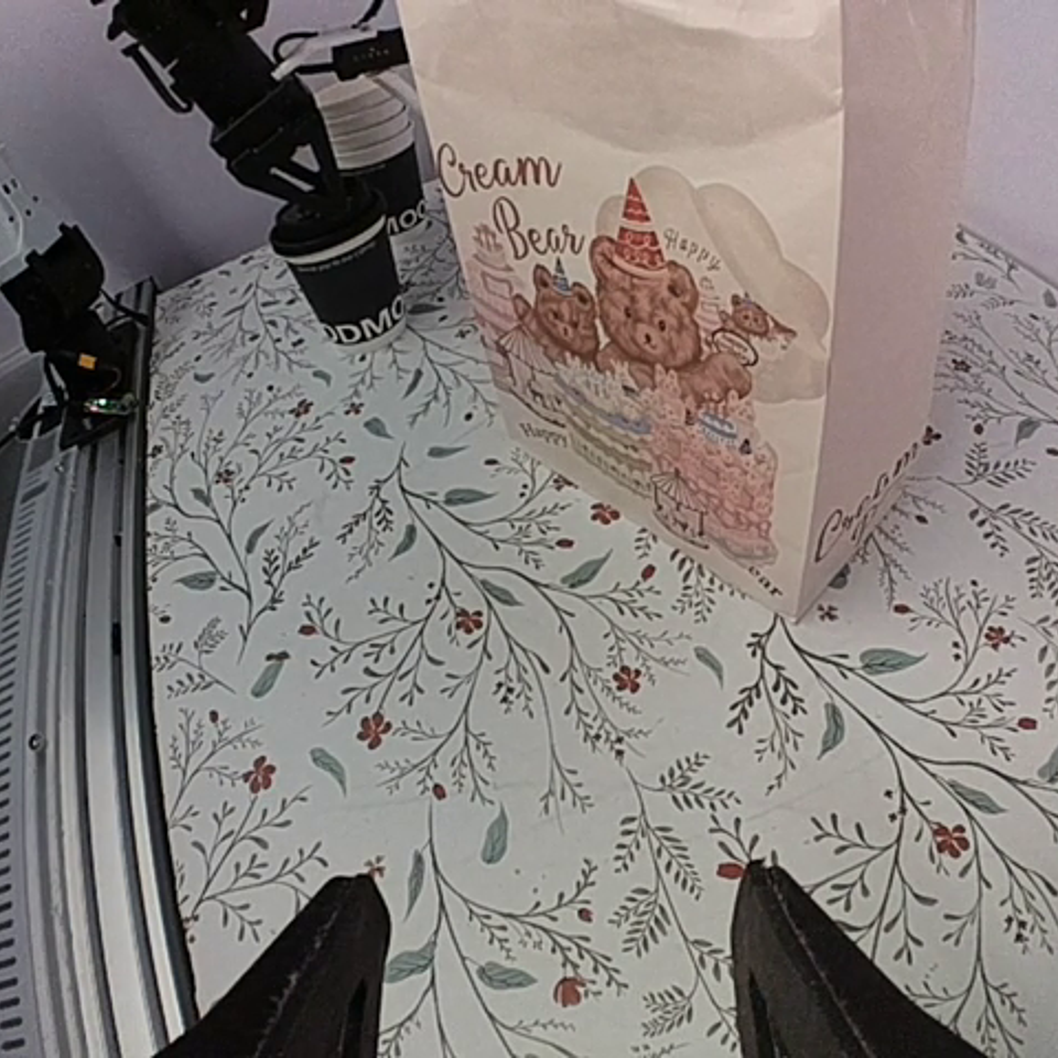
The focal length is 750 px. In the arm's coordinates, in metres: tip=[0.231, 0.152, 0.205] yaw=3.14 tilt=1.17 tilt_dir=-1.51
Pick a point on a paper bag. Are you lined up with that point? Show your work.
Paper bag: at (704, 192)
Where the gripper would land if lowered vertically: (634, 1013)
Error right in the image ≈ 0.055 m
Error up in the image ≈ 0.209 m
Image right, in the arm's axes = (cos(yaw), sin(yaw)) = (cos(3.14), sin(3.14)) = (-1.000, 0.002)
Image up, in the arm's axes = (-sin(yaw), cos(yaw)) = (-0.002, -1.000)
Move = error right × image right + error up × image up = 0.055 × (-1.000, 0.002) + 0.209 × (-0.002, -1.000) = (-0.055, -0.209) m
Target = tip + move = (0.231, 0.152) + (-0.055, -0.209) = (0.176, -0.057) m
Distance to move = √((-0.055)² + (-0.209)²) = 0.216 m
Lined up (within 0.02 m)? 0.216 ≥ 0.02, so no
